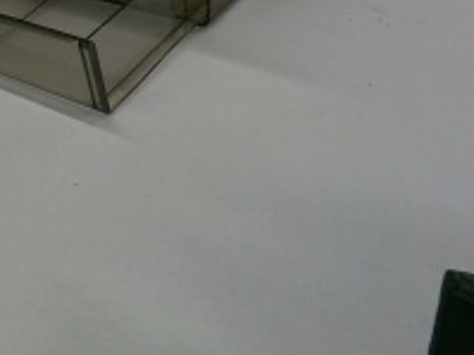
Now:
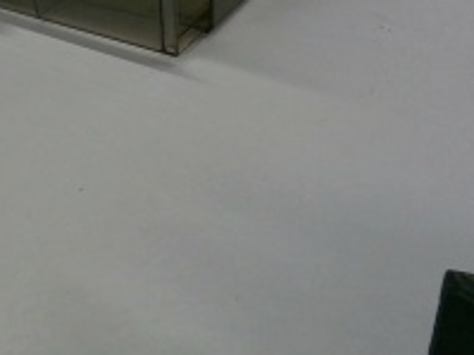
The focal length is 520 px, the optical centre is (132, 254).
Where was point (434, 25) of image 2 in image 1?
[433, 18]
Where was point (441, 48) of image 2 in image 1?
[440, 42]
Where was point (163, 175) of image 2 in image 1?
[160, 169]
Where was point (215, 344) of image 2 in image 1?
[213, 340]
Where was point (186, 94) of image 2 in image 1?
[184, 88]
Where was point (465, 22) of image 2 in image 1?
[464, 16]
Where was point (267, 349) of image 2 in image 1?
[266, 344]
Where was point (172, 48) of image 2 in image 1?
[169, 42]
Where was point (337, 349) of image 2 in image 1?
[335, 344]
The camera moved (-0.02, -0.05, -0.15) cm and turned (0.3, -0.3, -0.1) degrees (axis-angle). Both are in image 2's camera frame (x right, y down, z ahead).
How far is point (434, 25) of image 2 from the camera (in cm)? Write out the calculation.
Same point in image 1: (433, 18)
Lens distortion: small
Corrected for the turn = (433, 18) rotated by (-0.3, 0.3, 0.1) degrees = (436, 21)
Parallax in y = 21 − 25 = -4 px, too small to triangulate
Estimated depth ≈ 21.2 cm
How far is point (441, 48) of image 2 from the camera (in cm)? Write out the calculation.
Same point in image 1: (440, 42)
Lens distortion: small
Corrected for the turn = (440, 42) rotated by (-0.3, 0.3, 0.1) degrees = (443, 45)
Parallax in y = 45 − 48 = -3 px, too small to triangulate
Estimated depth ≈ 20.3 cm
